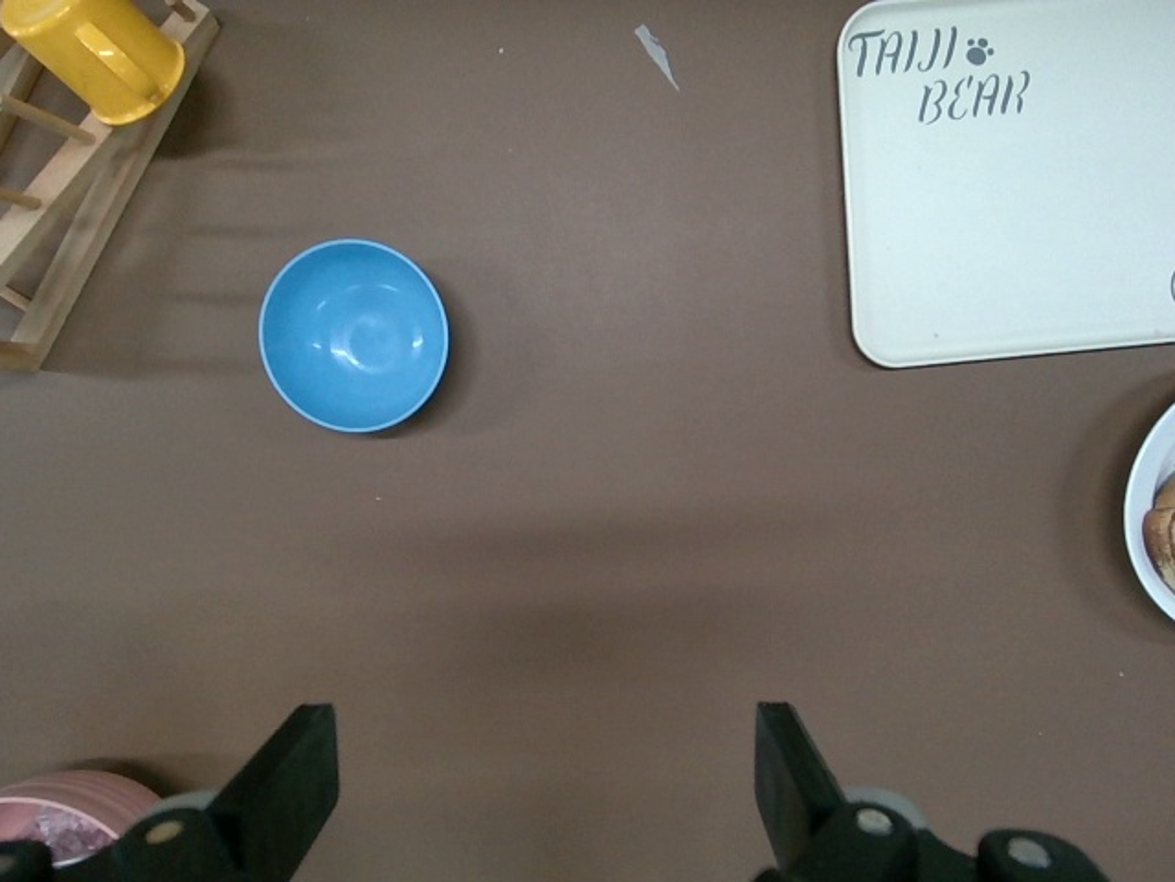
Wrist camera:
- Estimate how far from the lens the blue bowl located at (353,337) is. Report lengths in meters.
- 0.538 m.
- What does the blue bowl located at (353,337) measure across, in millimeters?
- 135 mm.
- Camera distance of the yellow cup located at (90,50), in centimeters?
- 42.9 cm.
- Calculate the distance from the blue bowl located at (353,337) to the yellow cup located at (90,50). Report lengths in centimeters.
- 22.7 cm.
